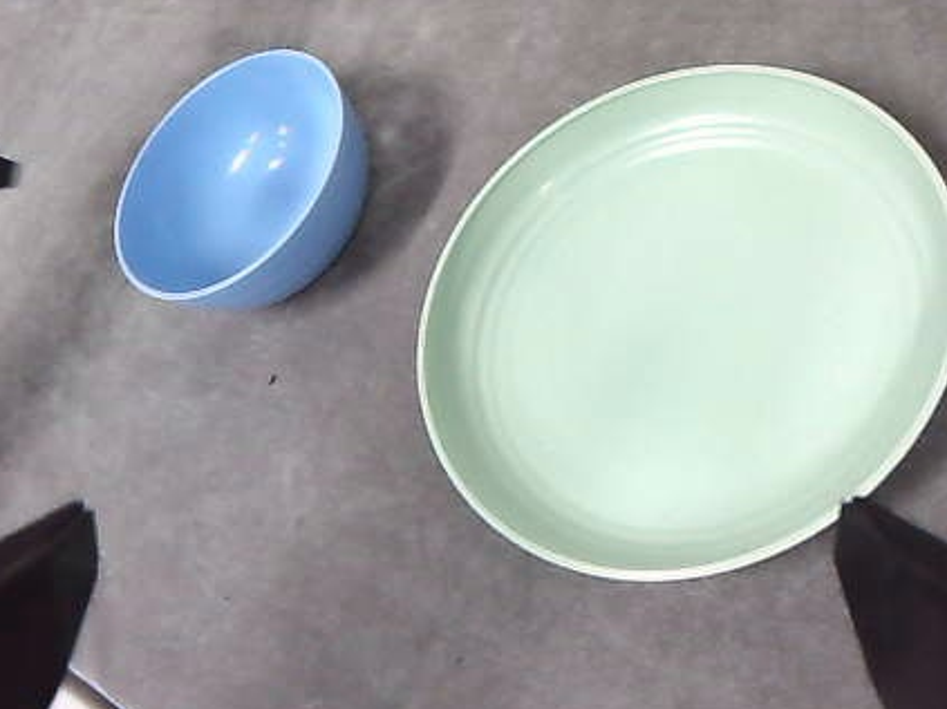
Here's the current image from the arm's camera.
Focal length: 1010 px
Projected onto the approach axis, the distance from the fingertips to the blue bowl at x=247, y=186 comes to 402 millimetres.
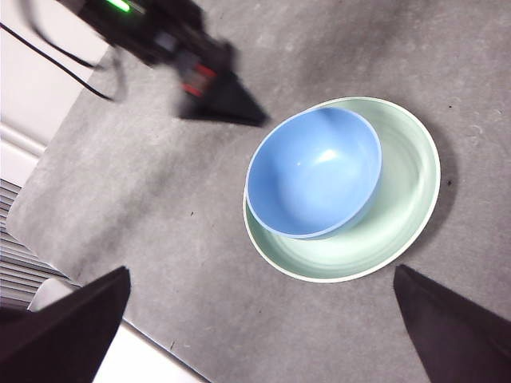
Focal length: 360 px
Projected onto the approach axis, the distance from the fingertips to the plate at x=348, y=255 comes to 187 millimetres.
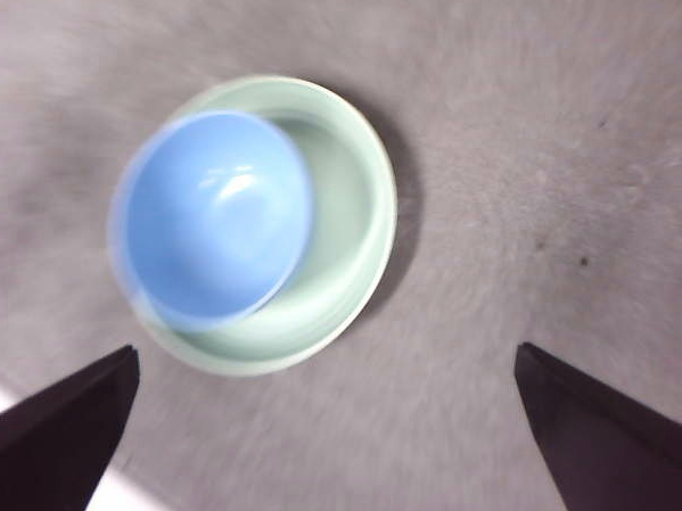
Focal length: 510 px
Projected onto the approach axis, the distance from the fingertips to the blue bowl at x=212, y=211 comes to 240 millimetres.
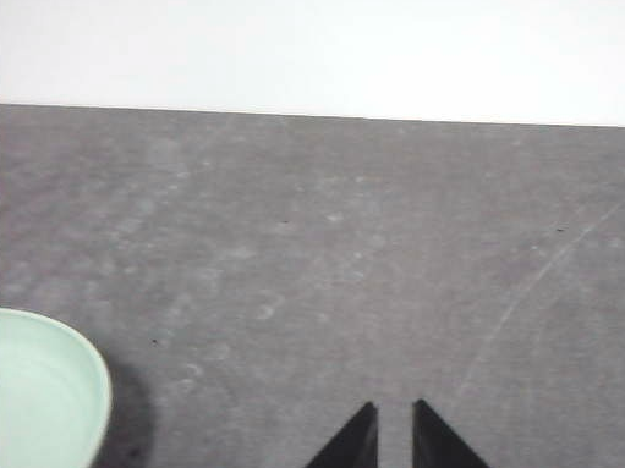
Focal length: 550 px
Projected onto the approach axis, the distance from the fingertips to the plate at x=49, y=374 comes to 141 millimetres.
